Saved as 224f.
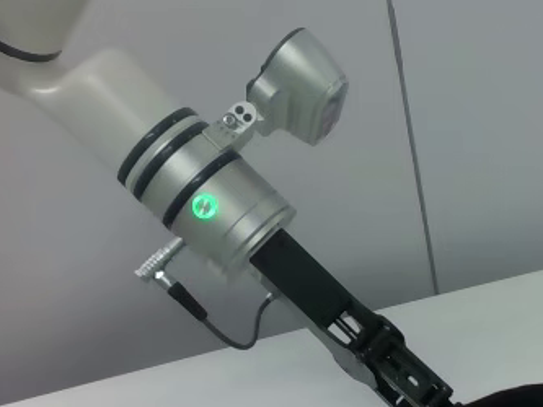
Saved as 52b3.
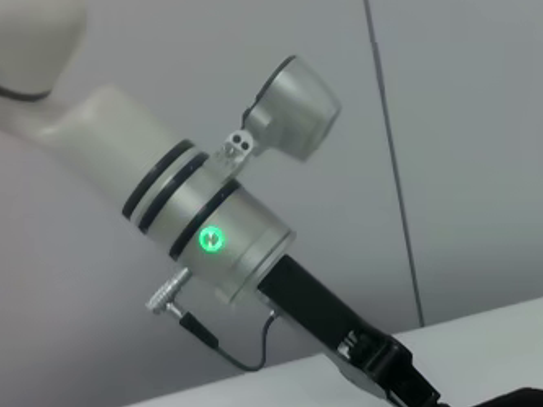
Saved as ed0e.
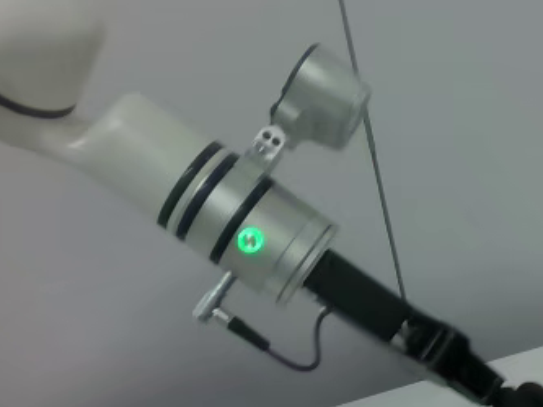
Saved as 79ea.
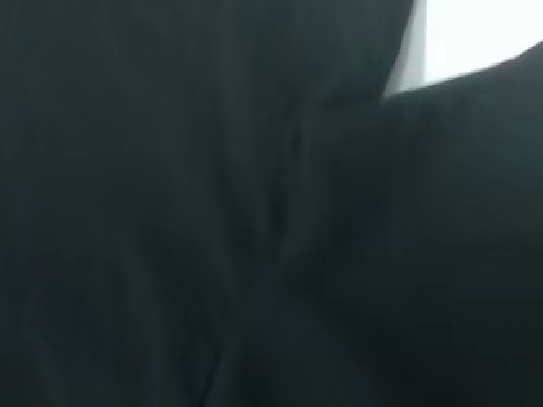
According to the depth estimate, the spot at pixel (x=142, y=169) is 31.6 centimeters from the camera.
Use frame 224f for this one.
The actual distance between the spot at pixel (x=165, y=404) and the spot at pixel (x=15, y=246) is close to 21.9 centimeters.
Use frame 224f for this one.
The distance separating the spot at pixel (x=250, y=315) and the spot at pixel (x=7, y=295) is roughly 20.3 centimeters.
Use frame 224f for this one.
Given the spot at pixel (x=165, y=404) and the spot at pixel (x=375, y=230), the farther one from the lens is the spot at pixel (x=375, y=230).
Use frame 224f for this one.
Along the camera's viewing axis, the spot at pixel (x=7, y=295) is 85.2 centimeters out.
